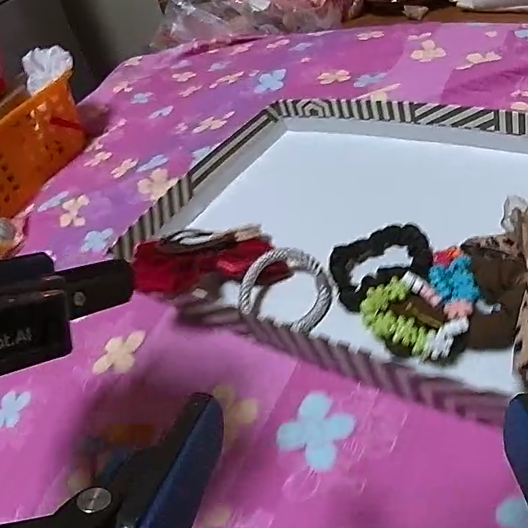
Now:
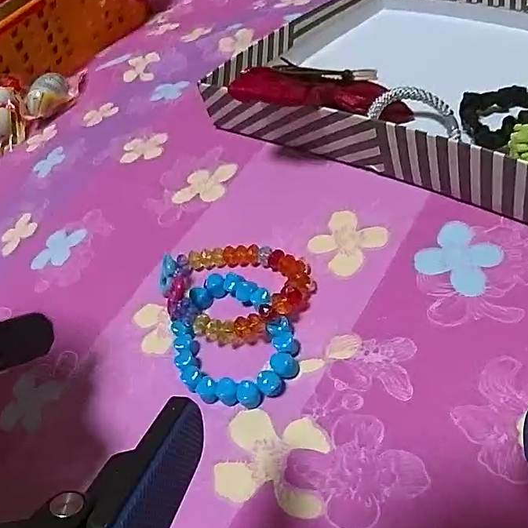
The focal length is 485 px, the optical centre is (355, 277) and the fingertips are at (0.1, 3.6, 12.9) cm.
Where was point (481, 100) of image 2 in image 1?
[352, 251]
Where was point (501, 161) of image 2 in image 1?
[337, 347]
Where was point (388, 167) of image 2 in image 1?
[260, 340]
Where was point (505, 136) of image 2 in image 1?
[361, 300]
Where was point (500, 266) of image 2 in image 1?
[350, 438]
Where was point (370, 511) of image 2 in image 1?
out of view
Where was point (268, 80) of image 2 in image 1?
[153, 261]
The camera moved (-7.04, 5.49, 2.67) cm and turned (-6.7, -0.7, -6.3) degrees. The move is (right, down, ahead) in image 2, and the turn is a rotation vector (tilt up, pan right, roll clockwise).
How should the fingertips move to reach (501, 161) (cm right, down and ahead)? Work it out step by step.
Same point in image 1: (337, 347)
Lens distortion: small
Corrected for the turn = (337, 347) rotated by (6.7, 0.7, 6.3) degrees = (339, 288)
Disparity in x = 339 - 501 = -162 px
Pixels from centre = 339 - 355 = -16 px
Depth = (focal length * move right - pixels from centre * move ahead) / disparity = (485 * (-7.04) - (-16) * 2.67) / (-162) = (-3414.4 - (-42.72)) / (-162) = -3371.68 / (-162) = 20.8 cm
Right of the camera: about 6.6 cm
Down from the camera: about -5.3 cm
Offset = (right, down, depth) - fingertips = (6.6, -5.3, 20.8) - (0.1, 3.6, 12.9) = (6.5, -8.9, 7.9) cm
Is that point where the fingertips would close? no
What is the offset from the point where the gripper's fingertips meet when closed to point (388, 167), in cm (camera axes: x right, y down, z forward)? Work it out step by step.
Same point in image 1: (260, 340)
Lens distortion: small
Corrected for the turn = (260, 340) rotated by (6.7, 0.7, 6.3) degrees = (264, 273)
Disparity in x = 264 - 388 = -124 px
Pixels from centre = 264 - 355 = -91 px
Depth = (focal length * move right - pixels from centre * move ahead) / disparity = (485 * (-7.04) - (-91) * 2.67) / (-124) = (-3414.4 - (-242.97)) / (-124) = -3171.43 / (-124) = 25.6 cm
Right of the camera = (x - centre x) * depth / focal length = (388 - 355) * 25.6 / 485 = 1.7 cm
Down from the camera = (y - centre y) * depth / focal length = (167 - 277) * 25.6 / 485 = -5.8 cm
Offset = (right, down, depth) - fingertips = (1.7, -5.8, 25.6) - (0.1, 3.6, 12.9) = (1.6, -9.4, 12.7) cm
Is that point where the fingertips would close? no
